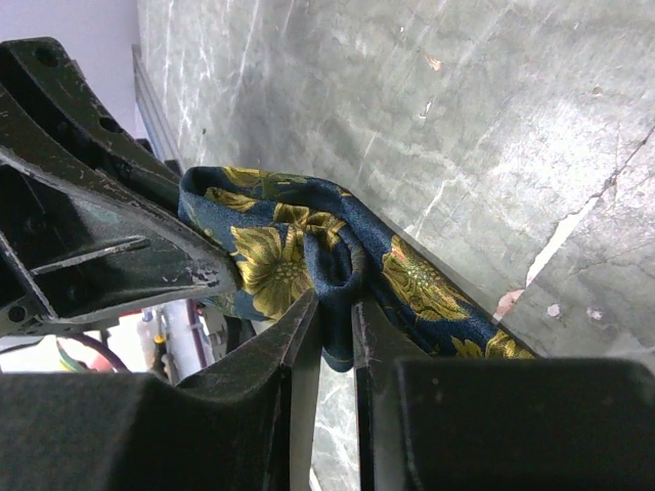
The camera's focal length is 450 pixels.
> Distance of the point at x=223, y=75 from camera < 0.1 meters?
no
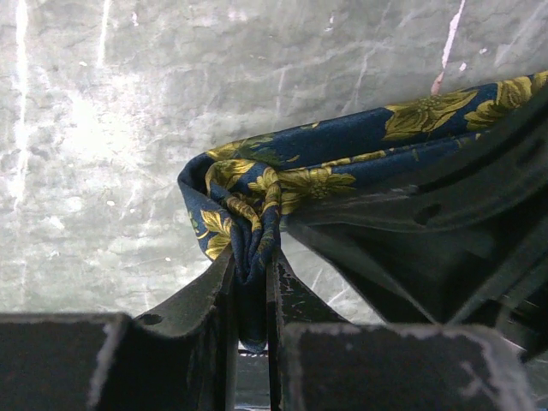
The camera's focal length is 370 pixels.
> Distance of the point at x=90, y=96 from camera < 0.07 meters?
no
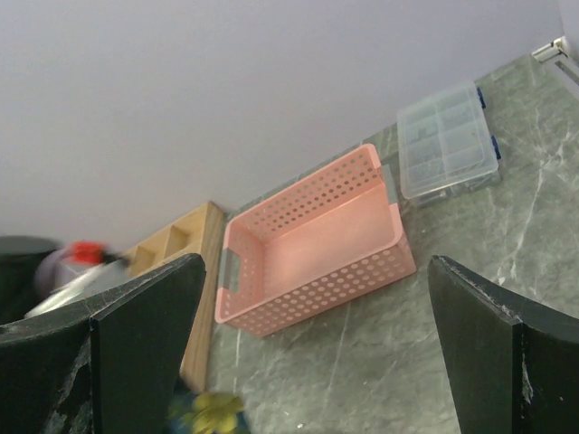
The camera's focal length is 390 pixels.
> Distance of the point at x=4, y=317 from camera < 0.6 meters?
yes
